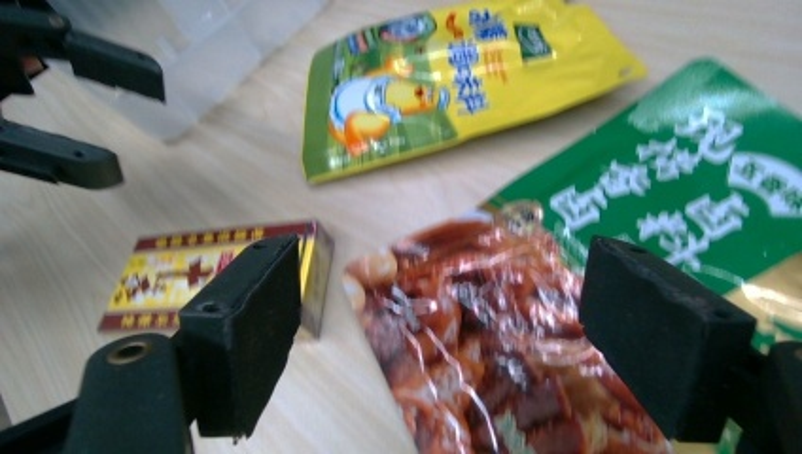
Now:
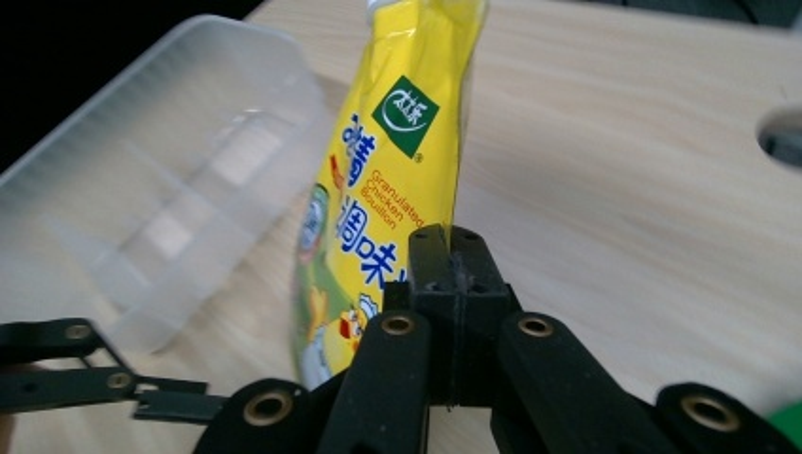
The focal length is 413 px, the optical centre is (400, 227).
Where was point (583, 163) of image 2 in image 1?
out of view
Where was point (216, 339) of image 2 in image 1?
[226, 128]
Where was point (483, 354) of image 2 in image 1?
on the gripper
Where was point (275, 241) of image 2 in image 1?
[278, 64]
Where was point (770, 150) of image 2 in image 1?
out of view
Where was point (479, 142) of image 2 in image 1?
out of view
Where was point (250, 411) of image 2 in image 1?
on the gripper
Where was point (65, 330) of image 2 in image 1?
moved
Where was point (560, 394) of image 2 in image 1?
on the gripper
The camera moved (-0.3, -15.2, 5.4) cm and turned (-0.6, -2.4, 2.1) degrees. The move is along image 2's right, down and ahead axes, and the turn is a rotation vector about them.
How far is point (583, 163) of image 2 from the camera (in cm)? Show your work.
In image 1: out of view, so can't triangulate
Estimated depth ≈ 25.8 cm
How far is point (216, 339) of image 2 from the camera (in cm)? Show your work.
In image 1: (226, 128)
Lens distortion: small
Corrected for the turn = (226, 128) rotated by (0.6, 2.4, -2.1) degrees = (242, 131)
Parallax in y = 131 - 339 = -208 px
Pixels from centre = 131 - 227 = -96 px
Depth = (focal length * move down - pixels from centre * move ahead) / parallax = (413 * (-15.2) - (-96) * 5.4) / (-208) = (-6277.6 - (-518.4)) / (-208) = -5759.2 / (-208) = 27.7 cm
